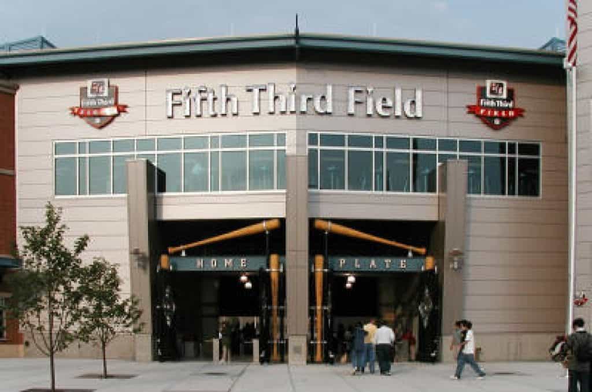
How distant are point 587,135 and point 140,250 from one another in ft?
55.3

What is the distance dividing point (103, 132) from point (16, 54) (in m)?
4.59

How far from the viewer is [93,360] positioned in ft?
106

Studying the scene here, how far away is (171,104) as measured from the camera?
108 feet

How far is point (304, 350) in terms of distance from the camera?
101ft

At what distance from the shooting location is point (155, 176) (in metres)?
32.6

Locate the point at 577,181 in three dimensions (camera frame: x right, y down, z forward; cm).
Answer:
(1033, -54, 3167)

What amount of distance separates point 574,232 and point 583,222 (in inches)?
161

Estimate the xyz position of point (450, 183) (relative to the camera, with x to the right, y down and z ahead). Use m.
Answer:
(5.69, -0.46, 31.88)

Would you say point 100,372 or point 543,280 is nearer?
point 100,372

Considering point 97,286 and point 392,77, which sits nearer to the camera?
point 97,286

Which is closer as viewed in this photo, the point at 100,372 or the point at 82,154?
the point at 100,372

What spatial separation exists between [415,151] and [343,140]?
9.39 feet

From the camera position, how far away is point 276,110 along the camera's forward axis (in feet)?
106

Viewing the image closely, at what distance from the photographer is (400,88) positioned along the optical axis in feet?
108

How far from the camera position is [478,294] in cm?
3303

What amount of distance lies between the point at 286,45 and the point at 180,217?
297 inches

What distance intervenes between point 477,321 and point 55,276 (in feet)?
60.6

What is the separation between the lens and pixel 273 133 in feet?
106

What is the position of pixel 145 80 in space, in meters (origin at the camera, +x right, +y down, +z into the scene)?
(-5.83, -4.47, 33.41)

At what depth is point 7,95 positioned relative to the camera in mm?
34344
